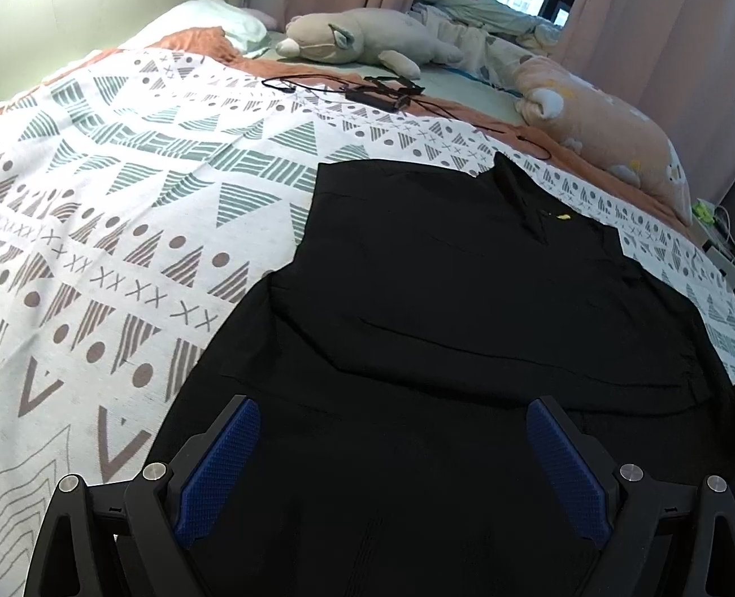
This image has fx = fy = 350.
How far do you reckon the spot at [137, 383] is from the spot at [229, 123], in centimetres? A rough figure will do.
41 cm
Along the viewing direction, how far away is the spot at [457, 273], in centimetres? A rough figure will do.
30 cm
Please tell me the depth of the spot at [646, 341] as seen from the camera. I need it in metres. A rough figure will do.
0.31 m
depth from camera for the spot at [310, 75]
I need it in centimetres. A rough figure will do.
67 cm
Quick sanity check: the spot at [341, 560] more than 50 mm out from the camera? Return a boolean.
true
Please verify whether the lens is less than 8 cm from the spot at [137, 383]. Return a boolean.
false
